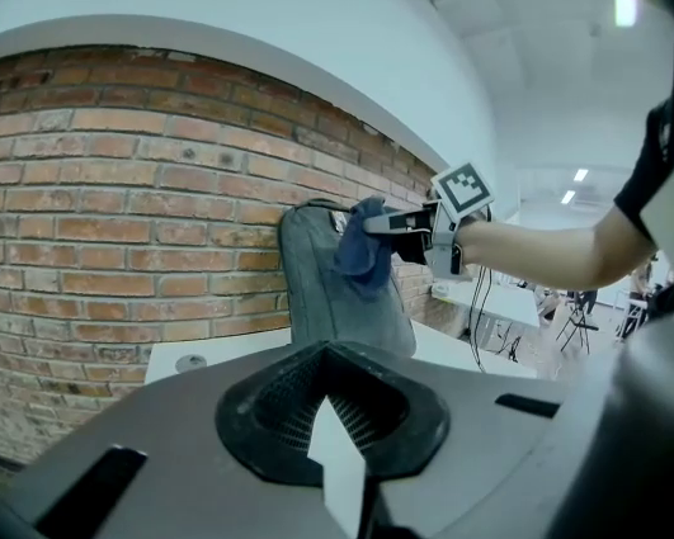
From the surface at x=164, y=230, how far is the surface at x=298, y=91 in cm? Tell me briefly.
Estimated: 50 cm.
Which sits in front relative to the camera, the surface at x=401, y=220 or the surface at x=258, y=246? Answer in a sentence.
The closer one is the surface at x=401, y=220.
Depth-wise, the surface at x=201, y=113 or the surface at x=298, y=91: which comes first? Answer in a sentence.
It looks like the surface at x=201, y=113 is nearer.
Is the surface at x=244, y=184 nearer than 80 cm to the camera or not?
yes
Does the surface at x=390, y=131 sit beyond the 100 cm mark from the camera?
no
